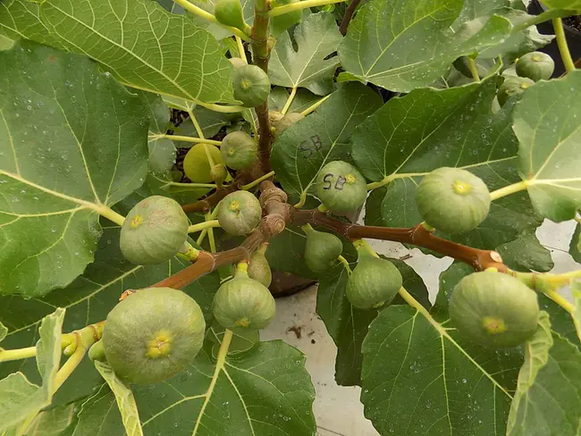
**Question:** Is the green lobed leaf at x=439, y=146 farther from the camera than the unripe fig at x=153, y=334, or is it the other way around?
Options: the unripe fig | the green lobed leaf
**Answer:** the green lobed leaf

**Question:** width of the green lobed leaf at x=439, y=146?
Options: 4.4 cm | 7.2 cm | 11.8 cm | 19.3 cm
**Answer:** 11.8 cm

**Question:** Give me the width of the unripe fig at x=153, y=334, please.
Options: 2.5 cm | 4.9 cm | 9.9 cm
**Answer:** 4.9 cm

